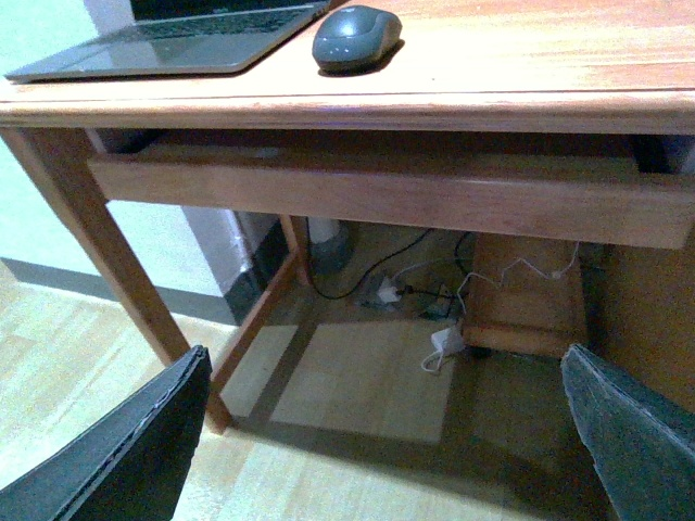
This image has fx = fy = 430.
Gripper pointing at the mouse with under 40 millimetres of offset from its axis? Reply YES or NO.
NO
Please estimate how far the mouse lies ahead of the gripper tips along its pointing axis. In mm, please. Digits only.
263
